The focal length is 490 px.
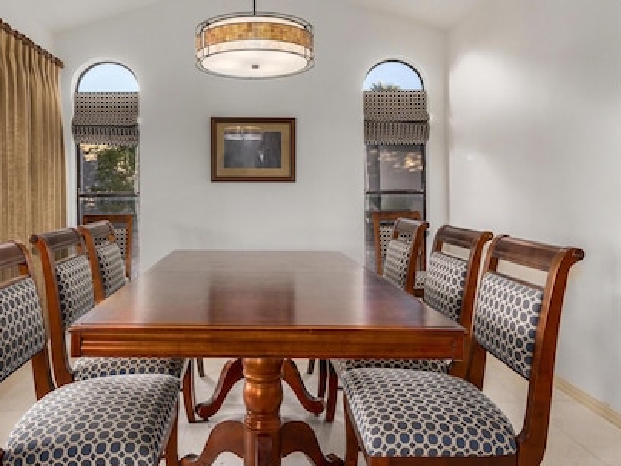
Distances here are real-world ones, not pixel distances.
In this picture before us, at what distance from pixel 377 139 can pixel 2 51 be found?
312 cm

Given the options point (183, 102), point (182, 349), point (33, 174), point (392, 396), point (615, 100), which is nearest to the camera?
point (182, 349)

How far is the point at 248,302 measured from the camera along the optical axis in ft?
5.30

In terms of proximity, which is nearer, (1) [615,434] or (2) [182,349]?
(2) [182,349]

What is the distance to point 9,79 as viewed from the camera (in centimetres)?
310

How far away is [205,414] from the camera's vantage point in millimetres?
2533

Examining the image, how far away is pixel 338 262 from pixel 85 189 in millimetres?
2919

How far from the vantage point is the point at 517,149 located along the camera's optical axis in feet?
11.5

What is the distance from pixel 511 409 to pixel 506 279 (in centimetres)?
150

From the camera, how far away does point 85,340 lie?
4.18 feet

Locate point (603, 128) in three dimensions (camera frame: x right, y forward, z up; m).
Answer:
(1.52, 2.73, 0.56)

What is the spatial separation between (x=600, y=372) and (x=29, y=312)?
2829mm

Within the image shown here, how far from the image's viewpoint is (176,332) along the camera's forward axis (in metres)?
1.31

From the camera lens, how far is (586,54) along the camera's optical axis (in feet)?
9.25

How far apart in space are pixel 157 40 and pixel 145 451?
12.7 ft

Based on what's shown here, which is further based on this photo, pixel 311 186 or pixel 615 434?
pixel 311 186

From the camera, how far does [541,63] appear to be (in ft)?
10.5

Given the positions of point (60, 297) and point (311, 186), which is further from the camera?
point (311, 186)

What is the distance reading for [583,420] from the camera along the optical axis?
280 cm

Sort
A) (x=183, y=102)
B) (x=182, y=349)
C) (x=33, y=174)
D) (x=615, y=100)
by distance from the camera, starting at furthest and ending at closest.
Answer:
(x=183, y=102), (x=33, y=174), (x=615, y=100), (x=182, y=349)

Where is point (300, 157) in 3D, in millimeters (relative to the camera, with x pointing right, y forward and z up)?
(-105, 4505, 701)

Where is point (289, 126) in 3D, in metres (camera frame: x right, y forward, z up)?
(-0.20, 4.44, 0.98)

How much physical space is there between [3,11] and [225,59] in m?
2.09
